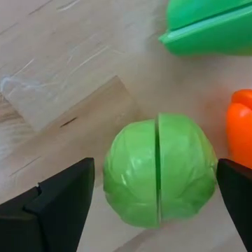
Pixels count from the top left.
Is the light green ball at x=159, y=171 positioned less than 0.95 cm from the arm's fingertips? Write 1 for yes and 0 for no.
0
